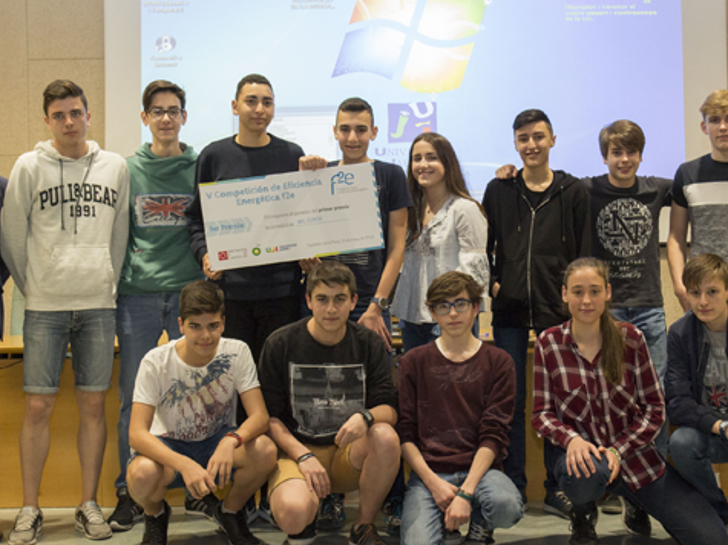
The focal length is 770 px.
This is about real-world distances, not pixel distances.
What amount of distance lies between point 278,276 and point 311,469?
824mm

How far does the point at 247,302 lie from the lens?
3.01 metres

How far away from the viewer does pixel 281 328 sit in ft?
9.08

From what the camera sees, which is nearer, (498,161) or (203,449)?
(203,449)

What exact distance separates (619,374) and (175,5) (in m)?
3.64

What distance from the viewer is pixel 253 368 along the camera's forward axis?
269 centimetres

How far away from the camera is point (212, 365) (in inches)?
106

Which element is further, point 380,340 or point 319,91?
point 319,91

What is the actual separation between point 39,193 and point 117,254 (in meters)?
0.34

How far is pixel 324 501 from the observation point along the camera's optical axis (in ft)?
9.21

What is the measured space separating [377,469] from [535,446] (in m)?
0.95

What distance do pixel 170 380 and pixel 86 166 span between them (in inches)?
35.2

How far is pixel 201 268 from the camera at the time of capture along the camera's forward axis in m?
3.10

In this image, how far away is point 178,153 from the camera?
10.4ft

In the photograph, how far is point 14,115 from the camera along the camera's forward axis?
519cm

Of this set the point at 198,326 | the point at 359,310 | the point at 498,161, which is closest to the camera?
the point at 198,326

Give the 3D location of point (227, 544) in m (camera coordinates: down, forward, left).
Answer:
(0.96, 2.72, 0.48)

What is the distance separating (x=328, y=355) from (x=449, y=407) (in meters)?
0.45

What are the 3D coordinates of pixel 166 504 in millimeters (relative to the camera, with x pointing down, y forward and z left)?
(810, 2695, 686)

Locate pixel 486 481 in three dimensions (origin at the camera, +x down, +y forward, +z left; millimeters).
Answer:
(679, 2459, -398)

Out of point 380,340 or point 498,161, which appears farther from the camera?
point 498,161

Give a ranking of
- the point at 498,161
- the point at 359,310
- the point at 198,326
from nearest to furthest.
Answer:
the point at 198,326 → the point at 359,310 → the point at 498,161

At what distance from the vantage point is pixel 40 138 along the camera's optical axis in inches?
204
